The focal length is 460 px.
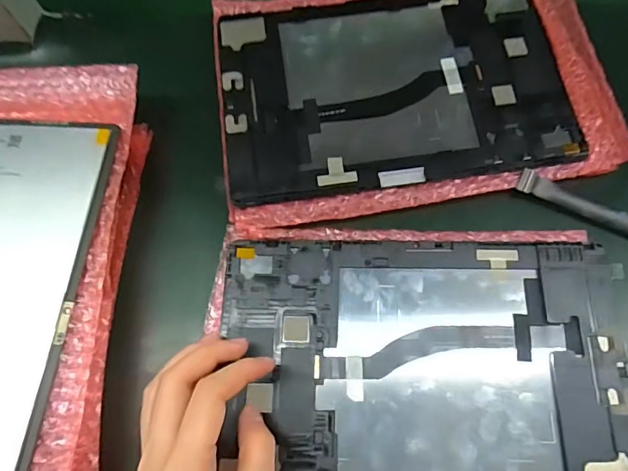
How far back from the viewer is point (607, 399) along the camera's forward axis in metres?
0.27

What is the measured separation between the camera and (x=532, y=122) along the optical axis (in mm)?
322

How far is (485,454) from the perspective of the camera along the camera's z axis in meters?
0.26

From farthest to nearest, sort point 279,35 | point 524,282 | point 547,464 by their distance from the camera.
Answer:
point 279,35 → point 524,282 → point 547,464

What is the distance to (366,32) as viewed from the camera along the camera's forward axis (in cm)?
35.7

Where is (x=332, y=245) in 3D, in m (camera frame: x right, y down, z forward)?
(0.013, 0.007, 0.308)

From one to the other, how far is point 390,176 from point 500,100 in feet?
0.34

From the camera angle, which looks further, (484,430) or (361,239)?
(361,239)

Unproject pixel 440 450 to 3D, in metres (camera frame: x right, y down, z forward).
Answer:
(0.074, 0.126, 0.266)

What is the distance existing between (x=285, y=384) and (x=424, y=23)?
0.28 meters

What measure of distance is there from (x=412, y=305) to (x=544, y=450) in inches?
4.39

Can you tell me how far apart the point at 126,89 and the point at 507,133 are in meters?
0.27

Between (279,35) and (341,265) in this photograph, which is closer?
(341,265)

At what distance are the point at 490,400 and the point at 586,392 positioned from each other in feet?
0.19

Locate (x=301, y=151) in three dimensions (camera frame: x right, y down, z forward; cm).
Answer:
(-0.8, -5.9, 32.6)

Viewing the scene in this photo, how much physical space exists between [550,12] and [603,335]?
9.77 inches

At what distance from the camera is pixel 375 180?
31.3 centimetres

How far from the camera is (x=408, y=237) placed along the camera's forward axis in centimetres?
31.0

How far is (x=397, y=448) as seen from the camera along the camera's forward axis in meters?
0.27

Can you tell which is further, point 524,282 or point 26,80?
point 26,80

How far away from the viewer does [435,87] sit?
0.34 metres

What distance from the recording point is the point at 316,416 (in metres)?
0.28

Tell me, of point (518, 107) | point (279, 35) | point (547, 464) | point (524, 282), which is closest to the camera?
point (547, 464)
